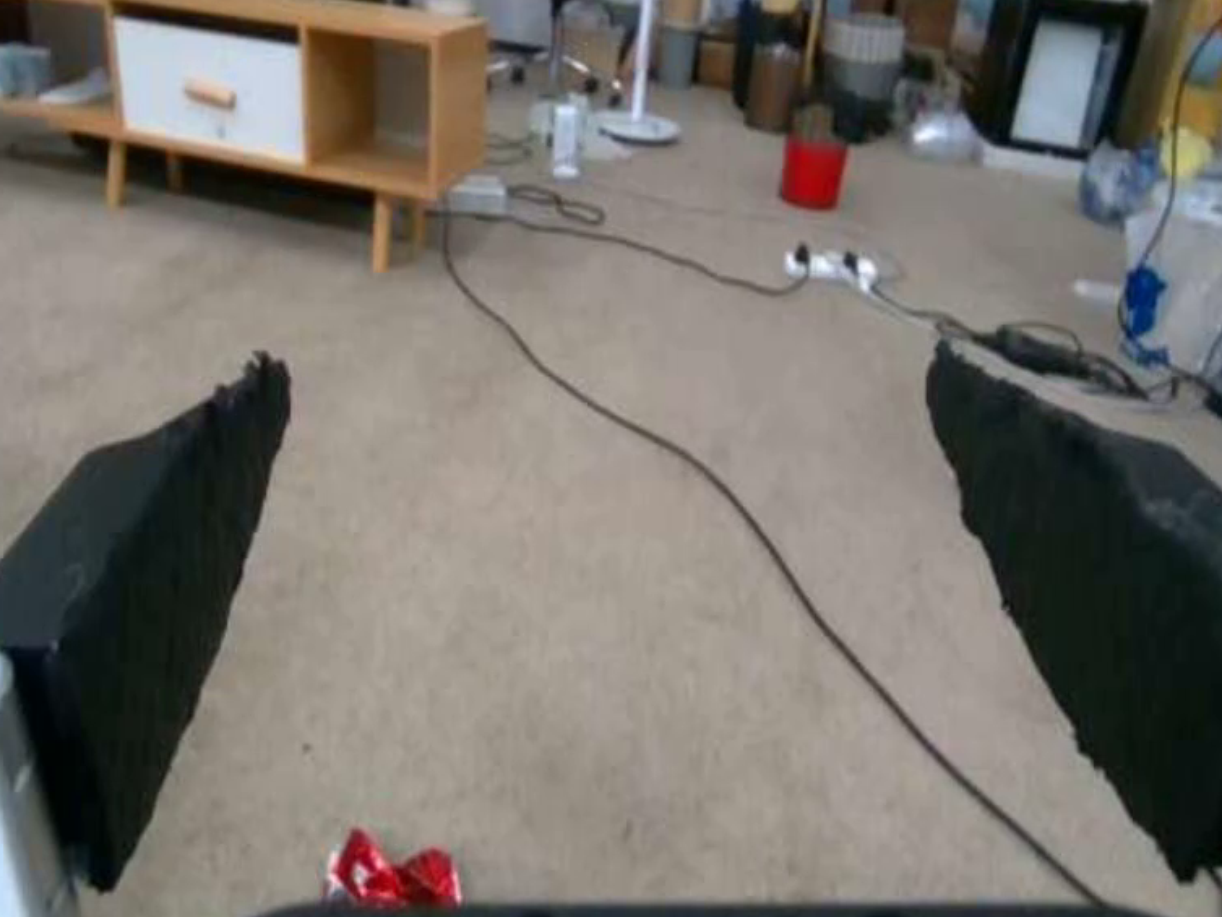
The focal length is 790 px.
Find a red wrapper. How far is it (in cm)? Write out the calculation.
Pixel: (395, 875)
Endpoints: (330, 858), (461, 892)
Apparent span = √((461 - 330)² + (892 - 858)²) = 135 px
Physical span ≈ 10.4 cm
Depth = focal length · physical span / apparent span = 790 · 10.4 / 135 = 60.9 cm
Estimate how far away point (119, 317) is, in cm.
140.8
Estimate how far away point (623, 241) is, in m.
1.969
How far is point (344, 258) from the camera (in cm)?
171.5
